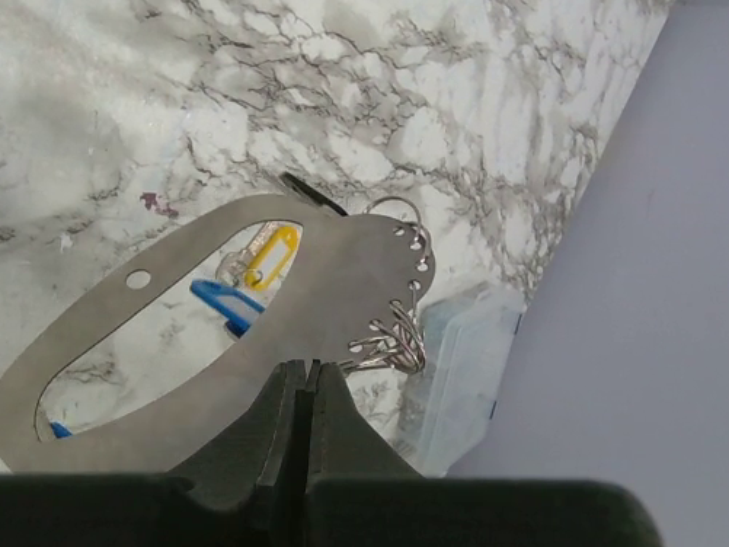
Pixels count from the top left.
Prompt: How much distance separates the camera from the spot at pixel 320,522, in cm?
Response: 3.1

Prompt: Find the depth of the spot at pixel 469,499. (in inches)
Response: 1.3

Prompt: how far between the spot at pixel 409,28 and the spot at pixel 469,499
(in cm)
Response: 40.4

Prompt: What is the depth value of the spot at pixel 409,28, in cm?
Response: 39.4

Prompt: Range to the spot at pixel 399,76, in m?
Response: 0.404

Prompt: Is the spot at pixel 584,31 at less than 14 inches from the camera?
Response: no

